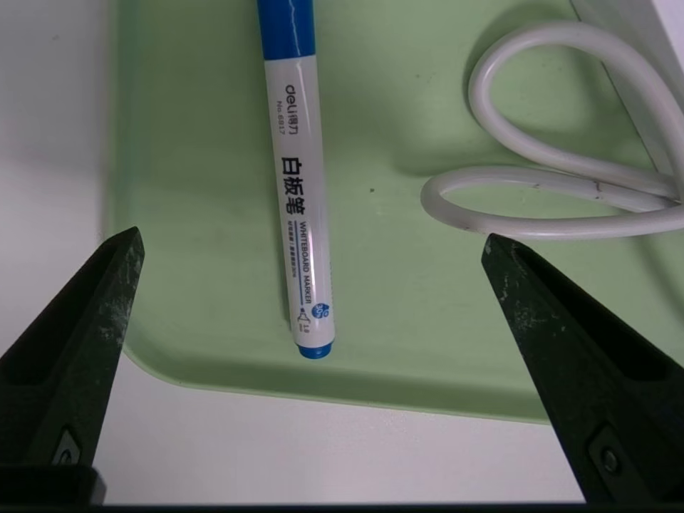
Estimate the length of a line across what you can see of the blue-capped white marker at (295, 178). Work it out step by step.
Actual size ≈ 1.5 cm
Endpoints: (277, 180), (324, 176)
Size in pixels = √((324 − 277)² + (180 − 176)²) = 47 px
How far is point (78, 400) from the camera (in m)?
0.08
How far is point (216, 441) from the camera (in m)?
0.21
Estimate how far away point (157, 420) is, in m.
0.21
